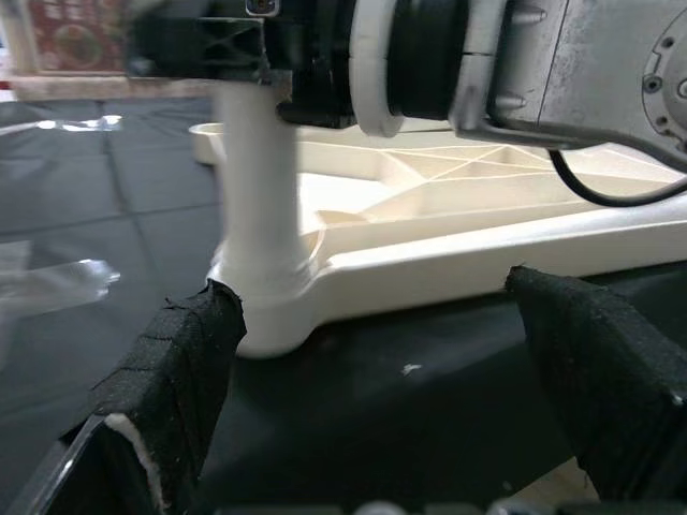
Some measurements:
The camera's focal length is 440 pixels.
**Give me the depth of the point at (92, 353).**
The point at (92, 353) sits about 226 mm away.

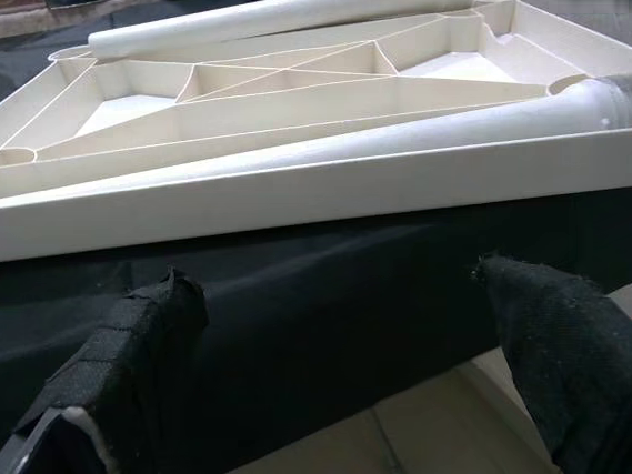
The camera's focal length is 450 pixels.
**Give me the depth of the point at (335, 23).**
The point at (335, 23) sits about 475 mm away.

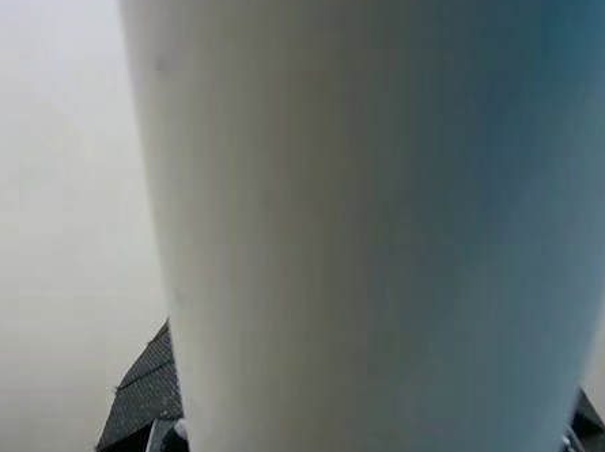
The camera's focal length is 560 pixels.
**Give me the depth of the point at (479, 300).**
The point at (479, 300) sits about 50 mm away.

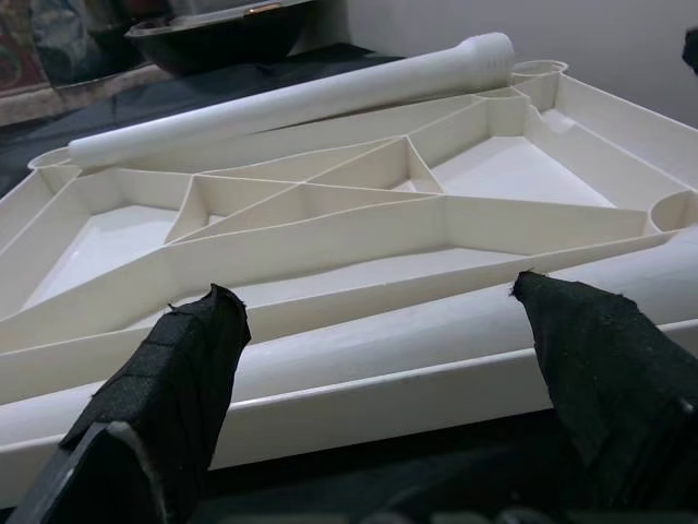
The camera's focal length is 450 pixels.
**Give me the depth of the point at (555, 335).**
The point at (555, 335) sits about 86 mm away.

